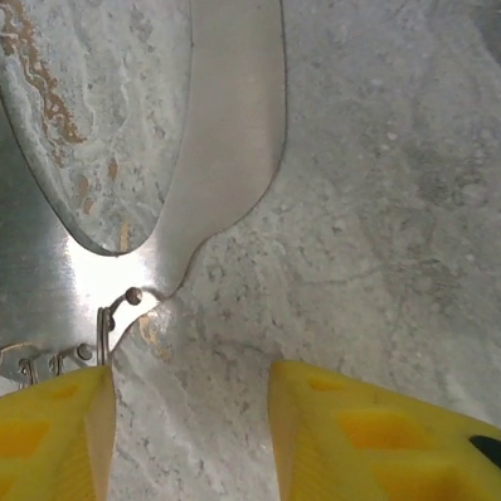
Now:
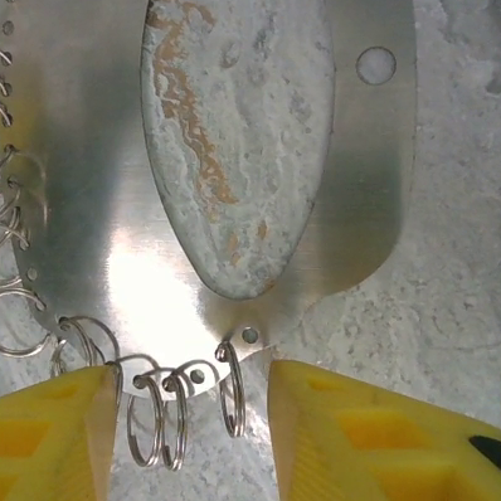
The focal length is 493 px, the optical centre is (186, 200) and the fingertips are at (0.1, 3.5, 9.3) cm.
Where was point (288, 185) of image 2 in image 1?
[136, 114]
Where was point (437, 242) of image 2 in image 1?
[297, 160]
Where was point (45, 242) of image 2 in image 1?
out of view
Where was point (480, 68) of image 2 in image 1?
out of view
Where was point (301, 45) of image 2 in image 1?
out of view
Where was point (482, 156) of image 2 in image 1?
[337, 54]
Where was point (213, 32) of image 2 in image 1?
out of view
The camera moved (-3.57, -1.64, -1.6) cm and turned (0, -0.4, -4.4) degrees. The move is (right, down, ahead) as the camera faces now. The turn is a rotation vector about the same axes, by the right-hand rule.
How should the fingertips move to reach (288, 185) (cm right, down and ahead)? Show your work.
Same point in image 1: (136, 114)
Lens distortion: small
With the camera's turn undone = (136, 114) rotated by (0, 0.4, 4.4) degrees = (146, 111)
Disparity in x = 146 - 288 = -142 px
Pixels from centre = 146 - 186 = -40 px
Depth = (focal length * move right - pixels from centre * move ahead) / disparity = (493 * (-3.57) - (-40) * (-1.6)) / (-142) = (-1760.01 - 64) / (-142) = -1824.01 / (-142) = 12.8 cm
Right of the camera = (x - centre x) * depth / focal length = (288 - 186) * 12.8 / 493 = 2.6 cm
Down from the camera = (y - centre y) * depth / focal length = (185 - 200) * 12.8 / 493 = -0.4 cm
Offset = (right, down, depth) - fingertips = (2.6, -0.4, 12.8) - (0.1, 3.5, 9.3) = (2.5, -3.9, 3.5) cm
Between the fingers? no
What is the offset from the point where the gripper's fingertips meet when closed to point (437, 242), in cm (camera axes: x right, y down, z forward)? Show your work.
Same point in image 1: (297, 160)
Lens distortion: small
With the camera's turn undone = (297, 160) rotated by (0, 0.4, 4.4) degrees = (303, 169)
Disparity in x = 303 - 437 = -134 px
Pixels from centre = 303 - 186 = 117 px
Depth = (focal length * move right - pixels from centre * move ahead) / disparity = (493 * (-3.57) - 117 * (-1.6)) / (-134) = (-1760.01 - (-187.2)) / (-134) = -1572.81 / (-134) = 11.7 cm
Right of the camera = (x - centre x) * depth / focal length = (437 - 186) * 11.7 / 493 = 6.0 cm
Down from the camera = (y - centre y) * depth / focal length = (242 - 200) * 11.7 / 493 = 1.0 cm
Offset = (right, down, depth) - fingertips = (6.0, 1.0, 11.7) - (0.1, 3.5, 9.3) = (5.9, -2.5, 2.4) cm
Between the fingers? no
